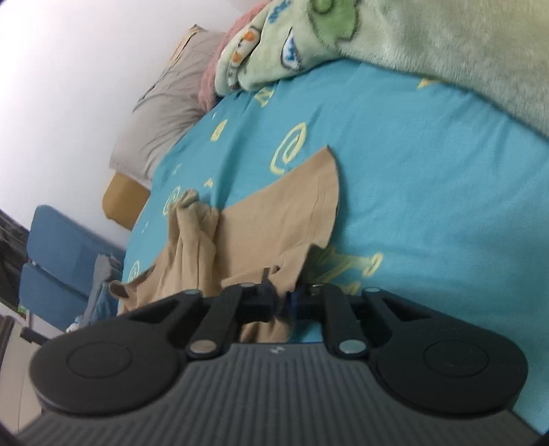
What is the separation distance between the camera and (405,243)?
0.454 feet

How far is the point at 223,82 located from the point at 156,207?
38.2 centimetres

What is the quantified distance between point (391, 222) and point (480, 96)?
0.385ft

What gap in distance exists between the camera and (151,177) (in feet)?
2.794

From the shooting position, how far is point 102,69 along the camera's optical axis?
0.794 m

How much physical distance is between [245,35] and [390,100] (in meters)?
0.424

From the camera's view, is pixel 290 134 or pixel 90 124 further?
pixel 90 124

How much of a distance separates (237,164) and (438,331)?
1.185ft

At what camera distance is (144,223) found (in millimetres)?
724

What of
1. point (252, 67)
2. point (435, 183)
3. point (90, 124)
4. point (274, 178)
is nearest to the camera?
point (435, 183)

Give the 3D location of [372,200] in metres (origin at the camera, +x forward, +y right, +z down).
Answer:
(0.174, 0.066, -0.010)

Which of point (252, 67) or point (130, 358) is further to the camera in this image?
point (252, 67)

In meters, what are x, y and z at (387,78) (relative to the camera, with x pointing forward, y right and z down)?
(0.215, 0.108, -0.136)

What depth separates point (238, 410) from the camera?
37 mm

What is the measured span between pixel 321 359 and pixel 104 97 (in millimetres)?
1254

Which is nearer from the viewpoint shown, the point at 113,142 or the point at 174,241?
the point at 174,241

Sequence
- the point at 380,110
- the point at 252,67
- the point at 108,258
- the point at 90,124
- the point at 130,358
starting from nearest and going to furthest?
the point at 130,358
the point at 380,110
the point at 252,67
the point at 90,124
the point at 108,258

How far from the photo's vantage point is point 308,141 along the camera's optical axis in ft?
0.907

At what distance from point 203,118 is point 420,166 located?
30.12 inches

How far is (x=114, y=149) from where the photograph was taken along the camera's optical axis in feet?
2.843

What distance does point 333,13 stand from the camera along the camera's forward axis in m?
0.226

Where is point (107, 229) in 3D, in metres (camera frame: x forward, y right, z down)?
(1.099, -0.882, 0.077)

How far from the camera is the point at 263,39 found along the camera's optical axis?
408 millimetres
